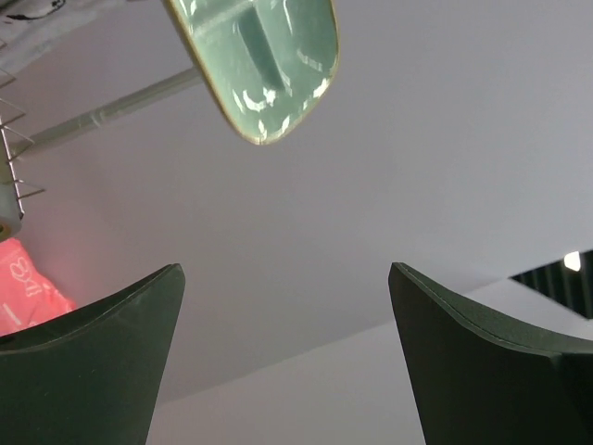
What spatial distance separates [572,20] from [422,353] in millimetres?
800

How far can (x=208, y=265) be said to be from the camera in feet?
2.316

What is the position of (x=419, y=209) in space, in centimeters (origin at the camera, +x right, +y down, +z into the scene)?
(23.0, -2.9, 69.6)

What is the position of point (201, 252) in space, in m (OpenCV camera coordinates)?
(-0.187, 0.054, 0.700)

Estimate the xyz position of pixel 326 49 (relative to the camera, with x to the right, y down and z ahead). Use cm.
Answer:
(1.7, -10.7, 22.3)

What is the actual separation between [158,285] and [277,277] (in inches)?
23.83

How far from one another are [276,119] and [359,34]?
0.509 metres

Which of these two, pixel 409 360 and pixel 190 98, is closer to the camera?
pixel 409 360

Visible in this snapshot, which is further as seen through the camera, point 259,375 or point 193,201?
point 259,375

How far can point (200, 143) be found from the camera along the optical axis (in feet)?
2.163

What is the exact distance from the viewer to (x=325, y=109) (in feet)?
2.122

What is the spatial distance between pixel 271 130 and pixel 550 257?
0.759m

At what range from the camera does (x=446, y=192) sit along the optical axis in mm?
691

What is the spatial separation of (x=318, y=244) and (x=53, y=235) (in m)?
0.496

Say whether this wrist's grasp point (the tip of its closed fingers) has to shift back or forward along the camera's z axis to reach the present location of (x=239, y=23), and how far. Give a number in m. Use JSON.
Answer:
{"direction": "forward", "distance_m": 0.032}

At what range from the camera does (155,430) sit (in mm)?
693

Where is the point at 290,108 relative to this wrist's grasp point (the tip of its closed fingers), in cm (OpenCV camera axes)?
(0.1, -8.6, 5.9)

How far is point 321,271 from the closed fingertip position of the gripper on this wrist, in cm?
58.4

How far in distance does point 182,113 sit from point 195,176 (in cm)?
11.4

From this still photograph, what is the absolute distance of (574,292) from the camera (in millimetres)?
1231

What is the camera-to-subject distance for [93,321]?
3.47 inches

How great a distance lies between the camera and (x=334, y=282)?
732 millimetres

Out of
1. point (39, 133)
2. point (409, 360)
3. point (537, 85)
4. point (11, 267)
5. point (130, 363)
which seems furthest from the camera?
point (537, 85)

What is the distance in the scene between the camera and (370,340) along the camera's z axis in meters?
0.729

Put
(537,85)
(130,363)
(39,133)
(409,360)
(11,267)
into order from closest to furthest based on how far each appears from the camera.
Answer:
(130,363) → (409,360) → (39,133) → (11,267) → (537,85)

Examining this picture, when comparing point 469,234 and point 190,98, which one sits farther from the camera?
point 469,234

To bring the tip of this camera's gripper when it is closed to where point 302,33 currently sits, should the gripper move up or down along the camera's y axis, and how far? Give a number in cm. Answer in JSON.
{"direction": "up", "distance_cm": 13.3}
